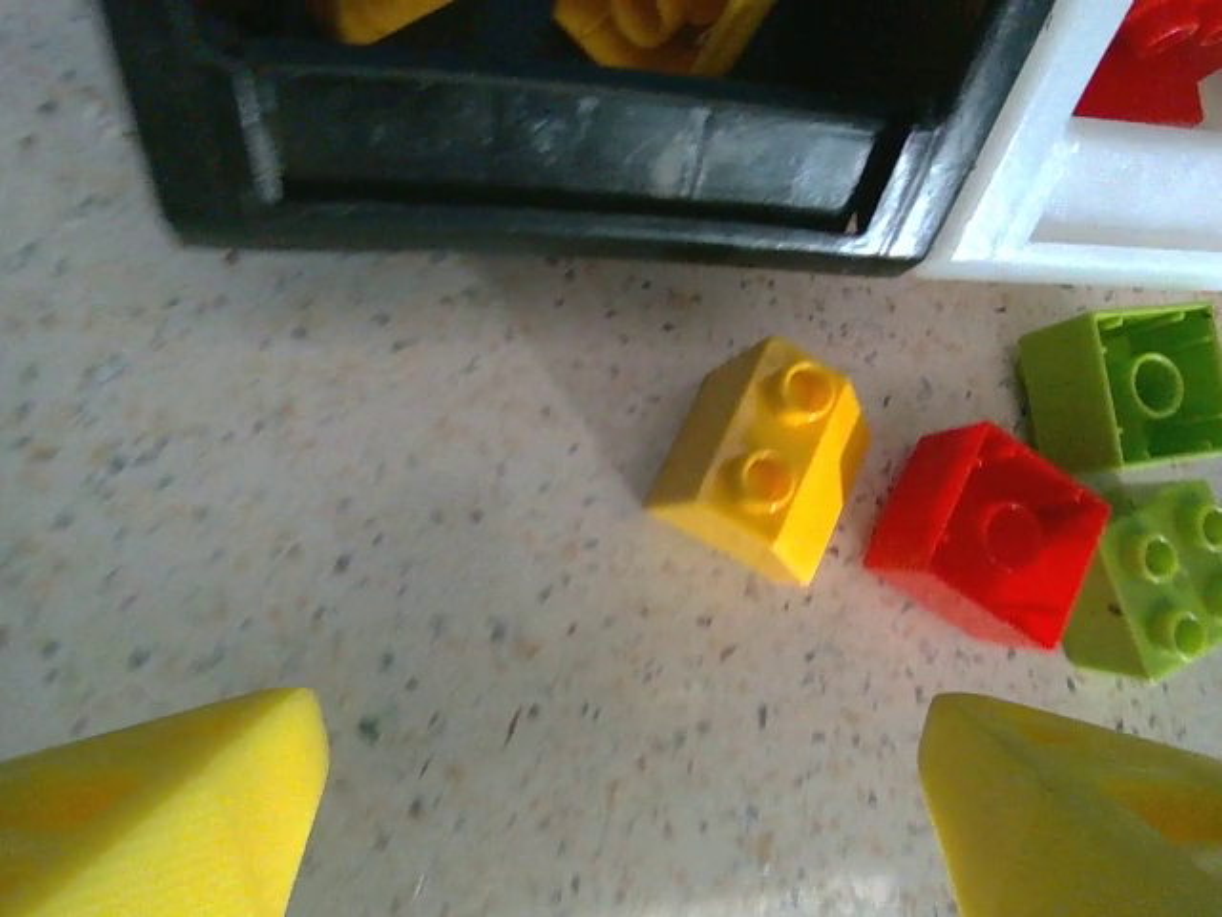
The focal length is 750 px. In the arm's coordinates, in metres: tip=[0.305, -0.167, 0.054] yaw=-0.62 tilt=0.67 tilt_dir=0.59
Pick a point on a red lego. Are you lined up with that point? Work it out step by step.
Red lego: at (986, 533)
Where the gripper would land, going straight down: (557, 678)
Error right in the picture ≈ 0.075 m
Error up in the picture ≈ 0.026 m
Picture right, in the arm's axes = (cos(yaw), sin(yaw)) = (cos(-0.62), sin(-0.62)) = (0.814, -0.581)
Picture up, in the arm's axes = (-sin(yaw), cos(yaw)) = (0.581, 0.814)
Move = error right * picture right + error up * picture up = 0.075 * (0.814, -0.581) + 0.026 * (0.581, 0.814) = (0.076, -0.022) m
Target = tip + move = (0.305, -0.167) + (0.076, -0.022) = (0.381, -0.189) m
Length of the move = sqrt(0.076^2 + (-0.022)^2) = 0.079 m
Lined up (within 0.02 m)? 0.079 >= 0.02, so no
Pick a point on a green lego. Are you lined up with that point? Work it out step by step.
Green lego: at (1121, 383)
Where the gripper would land, going straight down: (557, 678)
Error right in the picture ≈ 0.110 m
Error up in the picture ≈ 0.058 m
Picture right, in the arm's axes = (cos(yaw), sin(yaw)) = (cos(-0.62), sin(-0.62)) = (0.814, -0.581)
Picture up, in the arm's axes = (-sin(yaw), cos(yaw)) = (0.581, 0.814)
Move = error right * picture right + error up * picture up = 0.110 * (0.814, -0.581) + 0.058 * (0.581, 0.814) = (0.123, -0.017) m
Target = tip + move = (0.305, -0.167) + (0.123, -0.017) = (0.428, -0.184) m
Length of the move = sqrt(0.123^2 + (-0.017)^2) = 0.124 m
Lined up (within 0.02 m)? 0.124 >= 0.02, so no
